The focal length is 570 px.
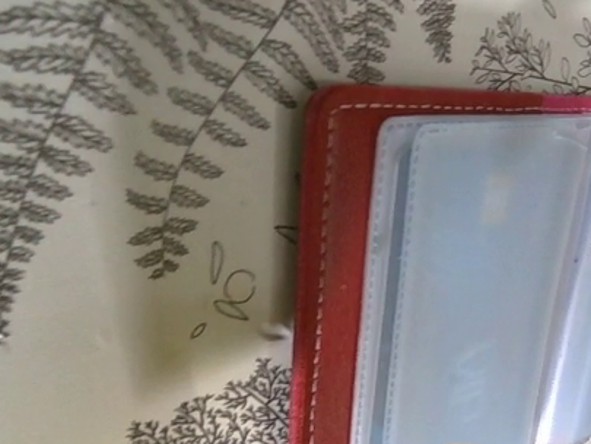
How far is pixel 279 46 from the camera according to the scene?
8.9 cm

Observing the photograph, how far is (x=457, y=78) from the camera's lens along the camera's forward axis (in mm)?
109

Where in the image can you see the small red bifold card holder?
[495,297]

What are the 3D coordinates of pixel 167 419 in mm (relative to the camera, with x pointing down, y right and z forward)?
(33, -22, 95)

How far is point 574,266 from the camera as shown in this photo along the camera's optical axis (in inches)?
5.31

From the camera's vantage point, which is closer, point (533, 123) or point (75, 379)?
point (75, 379)

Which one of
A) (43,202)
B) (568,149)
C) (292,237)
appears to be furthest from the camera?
(568,149)

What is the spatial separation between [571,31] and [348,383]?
9.0 cm

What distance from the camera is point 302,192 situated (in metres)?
0.093

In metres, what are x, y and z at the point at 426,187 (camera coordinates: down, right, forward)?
(-0.006, 0.023, 0.100)

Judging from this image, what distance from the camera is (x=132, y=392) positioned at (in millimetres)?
90

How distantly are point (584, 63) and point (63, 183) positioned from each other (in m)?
0.114

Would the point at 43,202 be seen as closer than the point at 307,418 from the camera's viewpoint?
Yes

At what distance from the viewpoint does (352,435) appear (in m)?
0.108

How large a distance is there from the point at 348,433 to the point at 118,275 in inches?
2.13

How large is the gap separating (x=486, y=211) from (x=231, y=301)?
0.053m

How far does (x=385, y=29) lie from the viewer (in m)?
0.098

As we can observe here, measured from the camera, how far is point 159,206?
0.279 ft
